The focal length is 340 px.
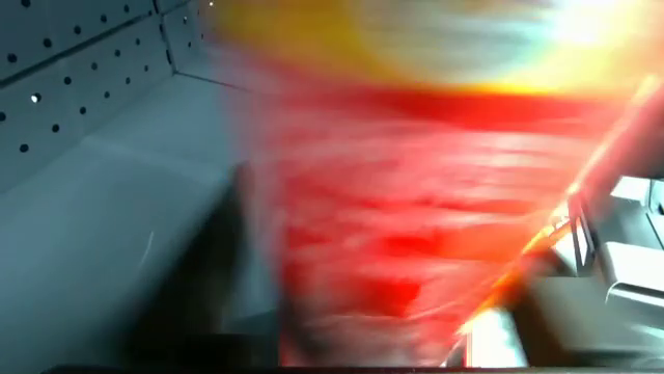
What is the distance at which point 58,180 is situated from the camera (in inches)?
9.01

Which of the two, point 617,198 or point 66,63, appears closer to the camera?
point 66,63

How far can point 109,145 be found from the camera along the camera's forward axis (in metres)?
0.259

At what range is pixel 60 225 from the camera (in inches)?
7.95

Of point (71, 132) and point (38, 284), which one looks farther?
point (71, 132)

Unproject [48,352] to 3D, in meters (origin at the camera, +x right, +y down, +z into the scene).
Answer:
(-0.132, 0.076, 0.156)

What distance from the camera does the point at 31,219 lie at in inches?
8.01

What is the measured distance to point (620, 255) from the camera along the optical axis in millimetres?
351

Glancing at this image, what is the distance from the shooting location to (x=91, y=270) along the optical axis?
0.605ft

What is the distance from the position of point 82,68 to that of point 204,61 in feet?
0.437

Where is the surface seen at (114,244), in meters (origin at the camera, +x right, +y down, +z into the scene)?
(-0.128, 0.032, 0.197)

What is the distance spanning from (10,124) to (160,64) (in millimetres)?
144

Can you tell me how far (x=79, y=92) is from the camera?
25.6 centimetres

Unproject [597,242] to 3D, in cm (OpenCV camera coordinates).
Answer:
(29.4, 5.8, 37.3)

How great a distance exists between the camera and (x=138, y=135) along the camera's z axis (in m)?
0.268

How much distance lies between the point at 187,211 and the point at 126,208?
0.038 m

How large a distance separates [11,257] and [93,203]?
1.92 inches

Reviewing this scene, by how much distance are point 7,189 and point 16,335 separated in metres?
0.113

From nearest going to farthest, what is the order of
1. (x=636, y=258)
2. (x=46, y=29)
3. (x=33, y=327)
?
1. (x=33, y=327)
2. (x=46, y=29)
3. (x=636, y=258)

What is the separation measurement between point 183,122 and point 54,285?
15.6cm

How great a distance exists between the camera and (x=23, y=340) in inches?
6.18

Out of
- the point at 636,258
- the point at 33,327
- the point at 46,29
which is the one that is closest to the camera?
the point at 33,327
